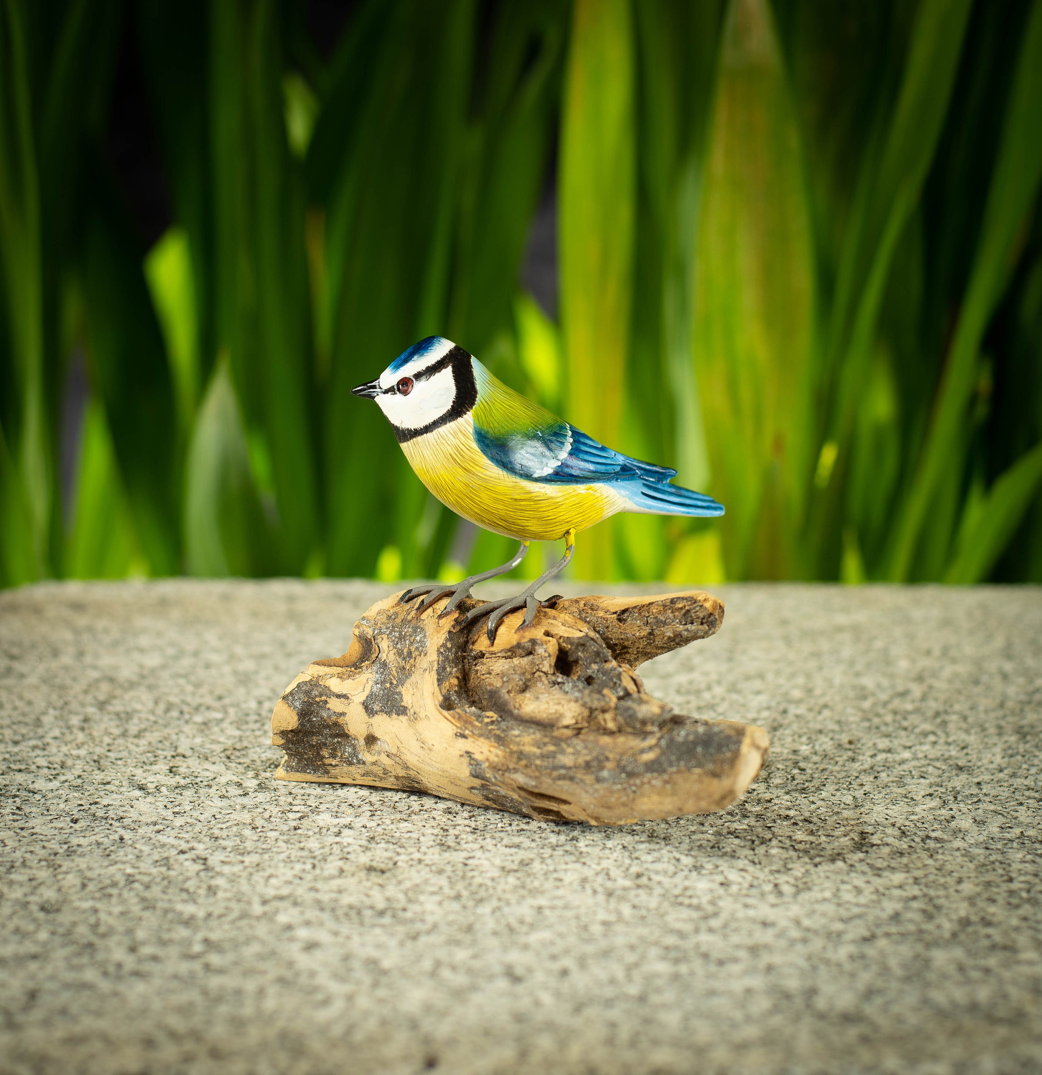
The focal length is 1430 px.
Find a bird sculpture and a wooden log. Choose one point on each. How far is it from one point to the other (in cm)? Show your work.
Bird sculpture: at (510, 466), depth ≈ 38.4 cm
Wooden log: at (521, 712), depth ≈ 37.7 cm
Offset across the image ≈ 6.5 cm
Depth offset = 38.4 - 37.7 = 0.7 cm
Distance = sqrt(offset across the image^2 + depth offset^2) = sqrt(6.5^2 + 0.7^2) = 6.5 cm
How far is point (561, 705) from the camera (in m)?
0.37
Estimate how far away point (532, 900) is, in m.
0.34
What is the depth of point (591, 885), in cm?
35.2
